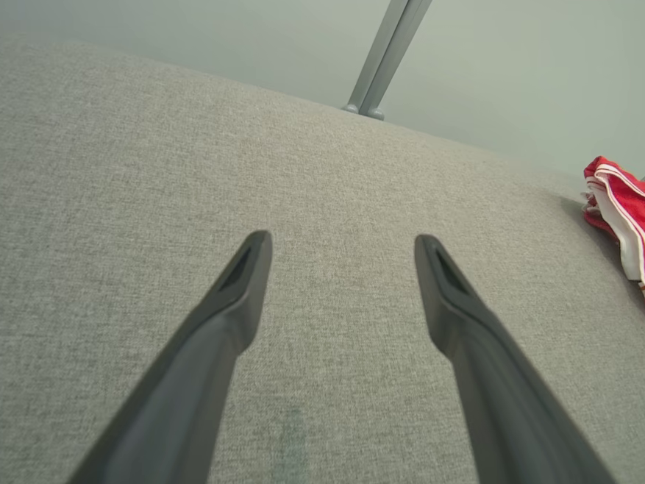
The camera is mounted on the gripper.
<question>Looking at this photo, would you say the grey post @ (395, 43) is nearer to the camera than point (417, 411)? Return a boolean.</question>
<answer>false</answer>
